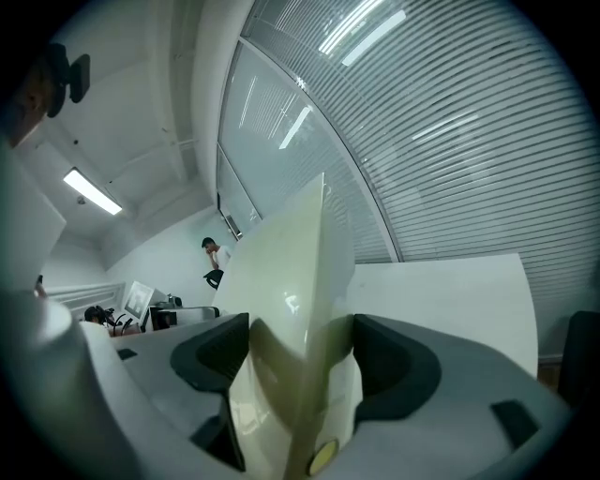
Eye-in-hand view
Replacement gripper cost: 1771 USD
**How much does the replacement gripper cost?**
1771 USD

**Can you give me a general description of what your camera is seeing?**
The view is a wide fisheye image of a white indoor room with ceiling lights and a large glass partition with horizontal stripes. In the foreground, a grey and black gripper is around a pale, glossy object. Further back on the left there is a person in a light top and some equipment.

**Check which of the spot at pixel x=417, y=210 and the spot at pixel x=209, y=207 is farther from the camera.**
the spot at pixel x=209, y=207

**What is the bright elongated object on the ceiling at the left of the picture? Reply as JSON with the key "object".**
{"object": "ceiling light"}

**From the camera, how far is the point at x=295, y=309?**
3 inches

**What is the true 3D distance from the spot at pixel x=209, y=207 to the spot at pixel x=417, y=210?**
136 inches

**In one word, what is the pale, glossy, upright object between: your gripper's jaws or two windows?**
Jaws

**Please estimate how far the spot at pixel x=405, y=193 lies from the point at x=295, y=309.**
21 inches

